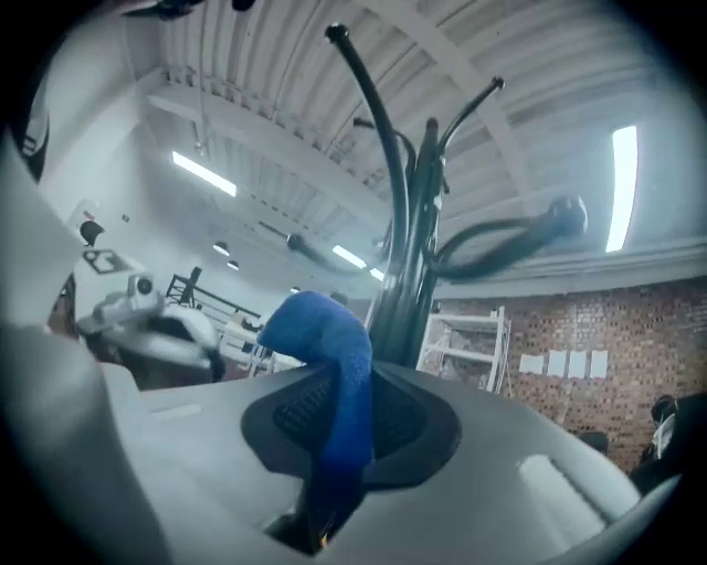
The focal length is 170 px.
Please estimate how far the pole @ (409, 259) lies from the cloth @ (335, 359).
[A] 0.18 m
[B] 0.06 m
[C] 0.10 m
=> C
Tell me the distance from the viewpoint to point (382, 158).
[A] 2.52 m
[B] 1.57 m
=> B
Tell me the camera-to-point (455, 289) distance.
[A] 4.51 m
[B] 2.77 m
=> B
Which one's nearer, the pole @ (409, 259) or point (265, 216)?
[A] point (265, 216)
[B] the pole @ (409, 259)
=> B
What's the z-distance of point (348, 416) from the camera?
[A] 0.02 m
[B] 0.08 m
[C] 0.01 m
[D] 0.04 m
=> B
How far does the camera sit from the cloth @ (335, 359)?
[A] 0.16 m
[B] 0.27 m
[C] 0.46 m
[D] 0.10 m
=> D
